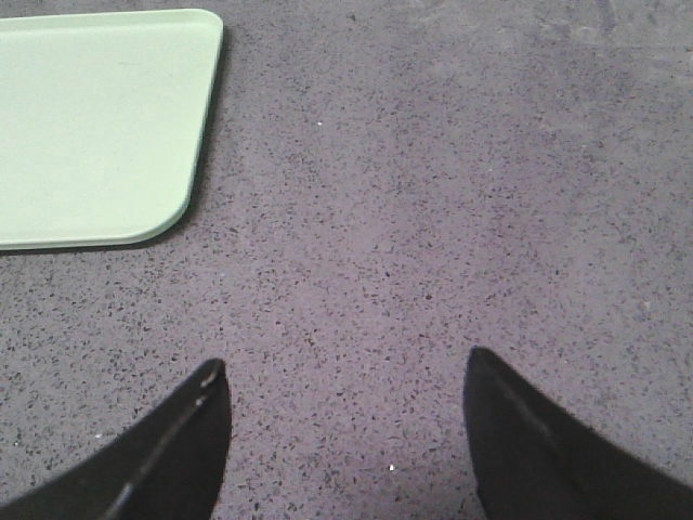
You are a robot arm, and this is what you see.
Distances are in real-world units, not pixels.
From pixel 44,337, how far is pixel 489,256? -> The distance is about 24.5 cm.
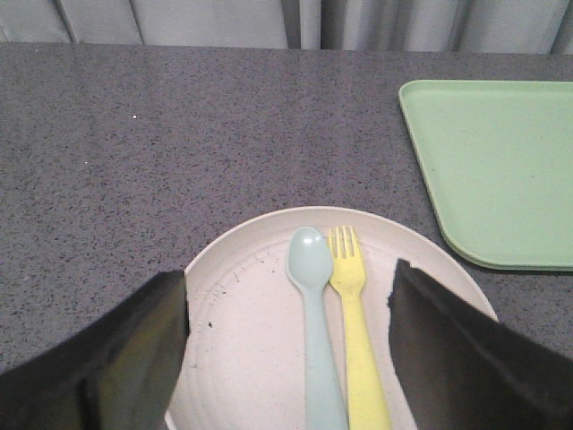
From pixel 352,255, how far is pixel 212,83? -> The distance is about 29.8 cm.
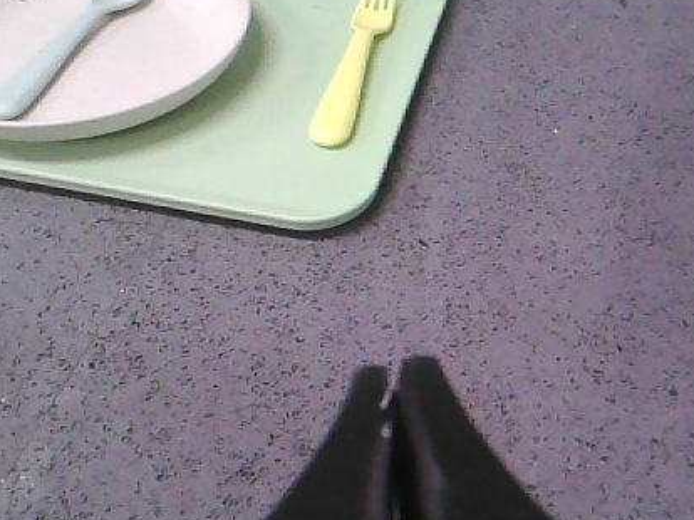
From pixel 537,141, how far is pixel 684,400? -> The distance is about 16.4 cm.
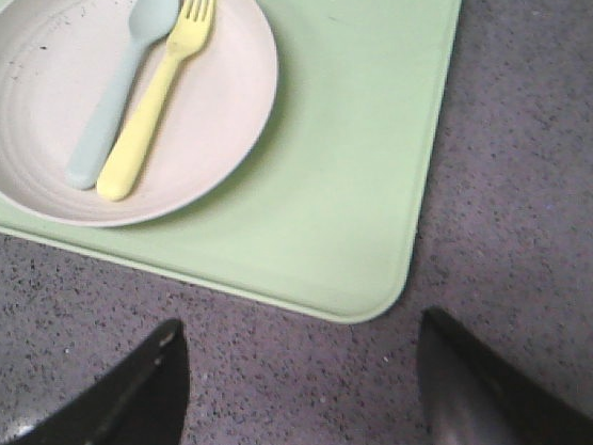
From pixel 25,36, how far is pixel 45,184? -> The distance is about 11.1 cm.
